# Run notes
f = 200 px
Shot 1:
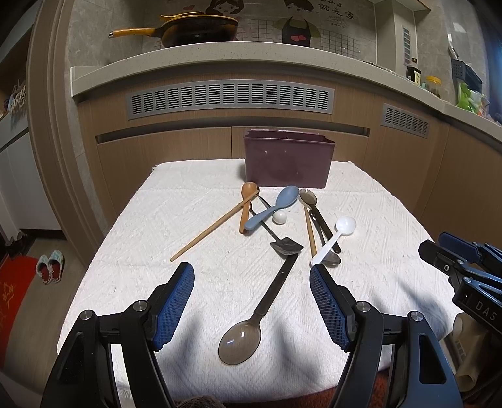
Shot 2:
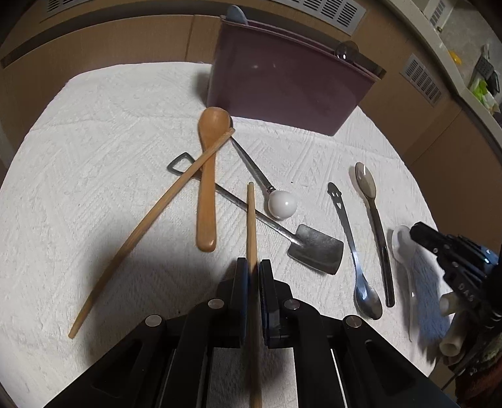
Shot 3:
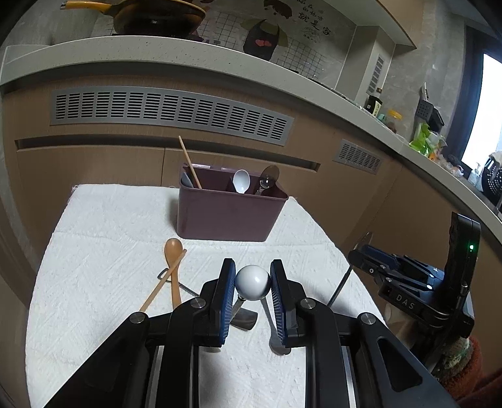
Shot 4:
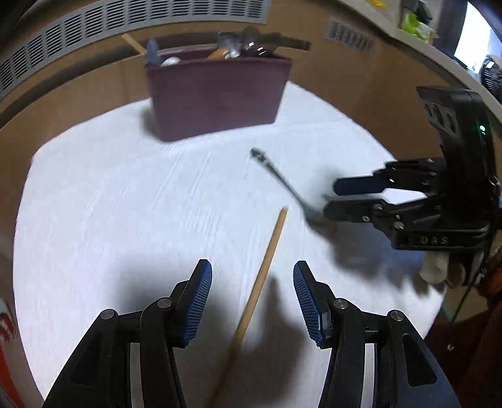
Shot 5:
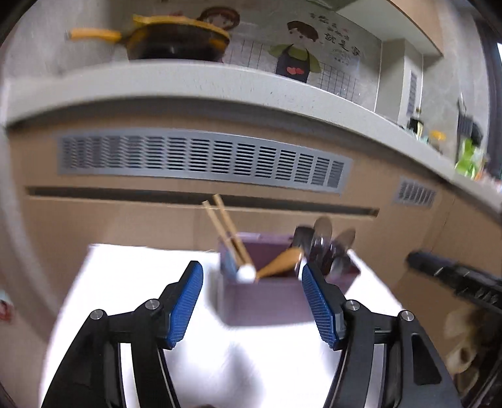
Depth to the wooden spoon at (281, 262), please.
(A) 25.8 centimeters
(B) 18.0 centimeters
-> (A) 25.8 centimeters
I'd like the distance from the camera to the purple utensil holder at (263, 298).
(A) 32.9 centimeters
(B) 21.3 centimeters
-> (B) 21.3 centimeters
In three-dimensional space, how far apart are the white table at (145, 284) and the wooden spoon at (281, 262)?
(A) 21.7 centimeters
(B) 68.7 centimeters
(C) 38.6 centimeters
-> (A) 21.7 centimeters
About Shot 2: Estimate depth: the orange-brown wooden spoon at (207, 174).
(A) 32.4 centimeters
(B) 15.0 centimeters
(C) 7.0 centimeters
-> (B) 15.0 centimeters
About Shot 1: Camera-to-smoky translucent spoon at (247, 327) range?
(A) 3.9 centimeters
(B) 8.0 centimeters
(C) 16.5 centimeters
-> (C) 16.5 centimeters
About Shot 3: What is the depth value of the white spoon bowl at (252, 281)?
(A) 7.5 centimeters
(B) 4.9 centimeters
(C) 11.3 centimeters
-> (C) 11.3 centimeters
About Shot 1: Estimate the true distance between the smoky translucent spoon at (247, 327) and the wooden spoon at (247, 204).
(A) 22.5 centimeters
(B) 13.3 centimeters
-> (A) 22.5 centimeters
